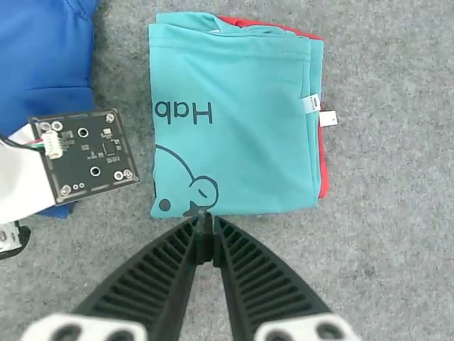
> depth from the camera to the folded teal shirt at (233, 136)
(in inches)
The folded teal shirt at (233, 136) sits about 10.8 inches away.
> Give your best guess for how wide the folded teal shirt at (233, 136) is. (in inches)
My estimate is 6.7 inches.
